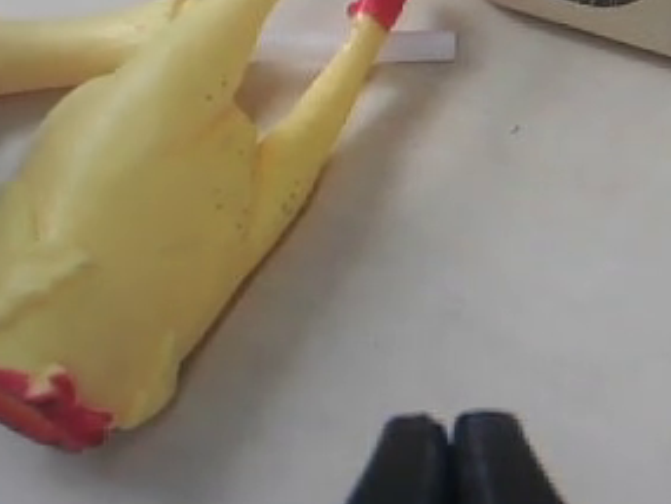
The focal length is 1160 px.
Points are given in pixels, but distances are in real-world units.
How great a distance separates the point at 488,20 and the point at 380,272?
0.398 feet

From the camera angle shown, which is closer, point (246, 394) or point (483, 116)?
point (246, 394)

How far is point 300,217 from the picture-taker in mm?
426

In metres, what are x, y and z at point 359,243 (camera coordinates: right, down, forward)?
(0.008, -0.003, 0.417)

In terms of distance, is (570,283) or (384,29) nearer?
(570,283)

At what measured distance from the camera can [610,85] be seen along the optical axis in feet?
1.42

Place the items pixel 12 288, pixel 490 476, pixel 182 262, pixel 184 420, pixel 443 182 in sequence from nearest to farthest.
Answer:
pixel 490 476, pixel 12 288, pixel 182 262, pixel 184 420, pixel 443 182

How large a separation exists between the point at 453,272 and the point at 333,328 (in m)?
0.05

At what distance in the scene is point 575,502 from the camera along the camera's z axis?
0.36m

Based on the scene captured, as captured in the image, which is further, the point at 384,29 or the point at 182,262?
the point at 384,29

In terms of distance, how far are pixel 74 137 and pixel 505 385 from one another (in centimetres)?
15.6

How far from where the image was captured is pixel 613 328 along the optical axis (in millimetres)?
383

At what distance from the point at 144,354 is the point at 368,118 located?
0.446 feet

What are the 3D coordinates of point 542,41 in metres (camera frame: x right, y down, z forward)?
(0.082, -0.083, 0.449)

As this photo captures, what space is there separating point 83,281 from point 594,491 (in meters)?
0.17

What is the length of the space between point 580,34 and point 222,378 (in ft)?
0.63

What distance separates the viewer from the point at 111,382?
13.93 inches

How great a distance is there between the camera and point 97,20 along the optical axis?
1.440 ft

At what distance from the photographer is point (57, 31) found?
43.6 centimetres

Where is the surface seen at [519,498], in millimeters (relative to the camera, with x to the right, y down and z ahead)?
(15, 21, 97)

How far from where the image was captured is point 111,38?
0.43 m

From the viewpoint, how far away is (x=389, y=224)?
16.47 inches

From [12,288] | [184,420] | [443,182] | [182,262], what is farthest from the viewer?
[443,182]
